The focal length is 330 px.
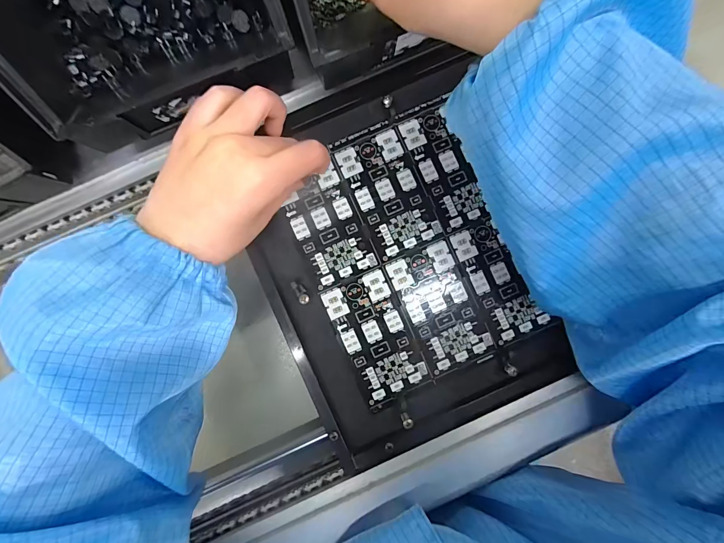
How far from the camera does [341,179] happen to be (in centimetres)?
26.7

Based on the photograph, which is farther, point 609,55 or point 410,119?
point 410,119

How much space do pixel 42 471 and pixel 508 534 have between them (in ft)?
0.897

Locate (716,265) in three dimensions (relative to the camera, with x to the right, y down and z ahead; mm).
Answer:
(180, -3, 168)

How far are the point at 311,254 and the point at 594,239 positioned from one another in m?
0.189

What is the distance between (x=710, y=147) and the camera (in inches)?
5.83

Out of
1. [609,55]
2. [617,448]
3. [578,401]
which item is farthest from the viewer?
[578,401]

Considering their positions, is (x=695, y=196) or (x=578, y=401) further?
(x=578, y=401)

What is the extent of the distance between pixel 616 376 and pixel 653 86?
0.522 ft

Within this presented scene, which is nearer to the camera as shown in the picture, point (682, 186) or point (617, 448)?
point (682, 186)

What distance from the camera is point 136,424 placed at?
17.6 cm

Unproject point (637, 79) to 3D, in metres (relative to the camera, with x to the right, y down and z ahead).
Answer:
(0.119, -0.083, 0.142)

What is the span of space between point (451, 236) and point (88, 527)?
0.288 meters

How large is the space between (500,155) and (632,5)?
0.294 ft

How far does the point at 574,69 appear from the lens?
0.481 feet

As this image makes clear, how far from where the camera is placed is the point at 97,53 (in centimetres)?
22.2

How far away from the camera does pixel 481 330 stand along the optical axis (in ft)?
0.868

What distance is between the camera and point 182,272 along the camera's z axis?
18.1 centimetres

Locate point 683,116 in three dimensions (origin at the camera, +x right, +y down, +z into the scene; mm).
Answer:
(136, -66, 140)

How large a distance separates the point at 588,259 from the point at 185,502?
0.309 metres

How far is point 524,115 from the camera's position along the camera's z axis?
14.9cm

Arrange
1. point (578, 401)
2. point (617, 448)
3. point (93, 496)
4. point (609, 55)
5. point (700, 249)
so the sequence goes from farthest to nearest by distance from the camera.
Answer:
point (578, 401)
point (617, 448)
point (93, 496)
point (700, 249)
point (609, 55)

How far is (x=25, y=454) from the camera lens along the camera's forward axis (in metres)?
0.165
